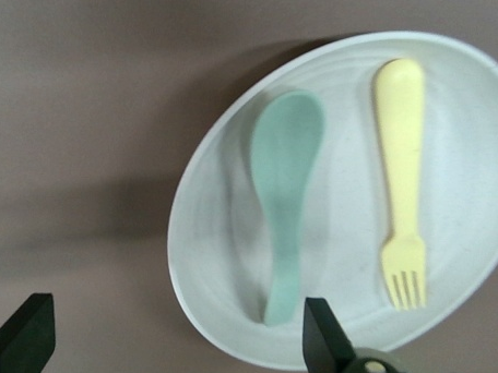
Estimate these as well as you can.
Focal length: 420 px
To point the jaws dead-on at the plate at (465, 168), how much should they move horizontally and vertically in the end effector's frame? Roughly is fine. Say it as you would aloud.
right by one hundred sixty-two millimetres; up by fifty-one millimetres
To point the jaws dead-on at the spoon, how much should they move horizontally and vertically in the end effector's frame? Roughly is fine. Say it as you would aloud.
right by fifty-one millimetres; up by forty-two millimetres
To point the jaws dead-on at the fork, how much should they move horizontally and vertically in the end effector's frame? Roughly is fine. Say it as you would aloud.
right by one hundred seventeen millimetres; up by forty-nine millimetres
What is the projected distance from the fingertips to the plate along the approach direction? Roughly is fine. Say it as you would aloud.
eighty-seven millimetres
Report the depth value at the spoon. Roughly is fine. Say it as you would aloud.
two hundred nineteen millimetres
